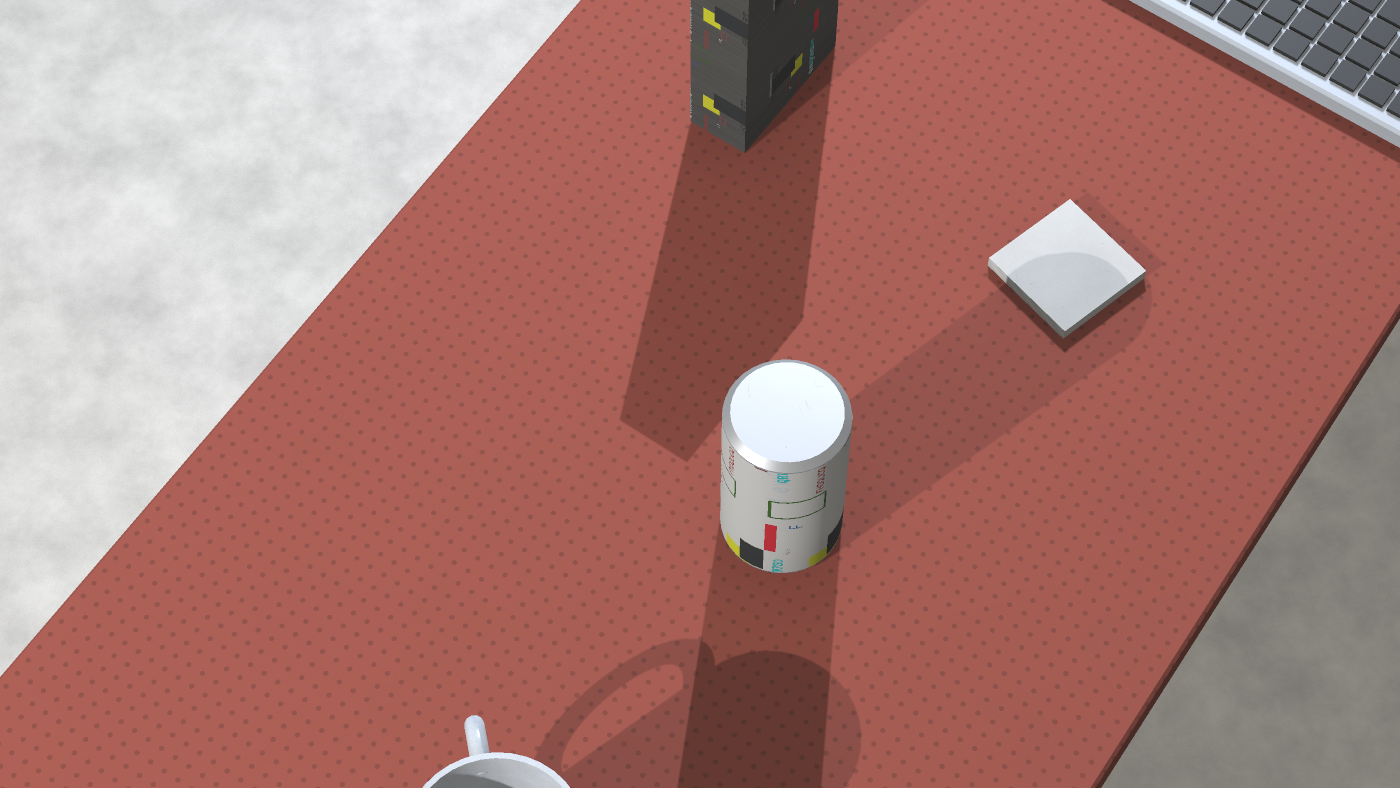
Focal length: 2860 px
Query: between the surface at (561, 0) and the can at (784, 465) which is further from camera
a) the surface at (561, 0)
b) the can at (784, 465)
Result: a) the surface at (561, 0)
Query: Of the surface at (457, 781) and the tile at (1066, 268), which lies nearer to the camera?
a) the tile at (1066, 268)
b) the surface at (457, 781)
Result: b) the surface at (457, 781)
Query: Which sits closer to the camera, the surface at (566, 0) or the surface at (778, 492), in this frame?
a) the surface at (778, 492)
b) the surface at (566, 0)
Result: a) the surface at (778, 492)
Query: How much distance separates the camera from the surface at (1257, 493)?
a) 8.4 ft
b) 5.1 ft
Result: b) 5.1 ft
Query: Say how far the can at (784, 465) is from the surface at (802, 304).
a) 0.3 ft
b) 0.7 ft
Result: b) 0.7 ft
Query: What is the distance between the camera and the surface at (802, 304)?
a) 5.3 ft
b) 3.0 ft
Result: a) 5.3 ft
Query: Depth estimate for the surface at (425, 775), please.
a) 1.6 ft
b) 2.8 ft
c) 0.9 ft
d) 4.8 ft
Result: d) 4.8 ft
